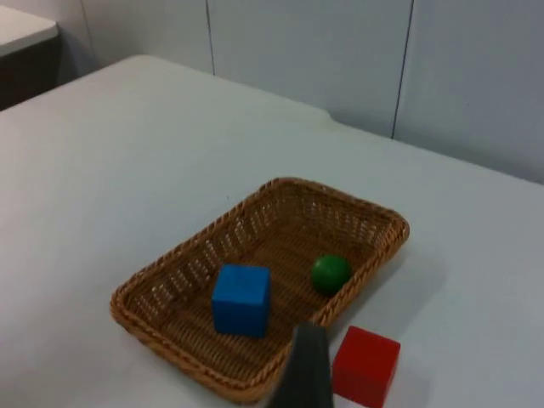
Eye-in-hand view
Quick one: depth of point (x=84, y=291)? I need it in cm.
approx. 59.8 cm
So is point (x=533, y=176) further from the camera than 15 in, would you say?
yep
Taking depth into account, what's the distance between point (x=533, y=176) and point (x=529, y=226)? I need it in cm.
approx. 14.4 cm
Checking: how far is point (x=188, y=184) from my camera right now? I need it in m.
approx. 0.763 m
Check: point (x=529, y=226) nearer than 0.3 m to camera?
nope
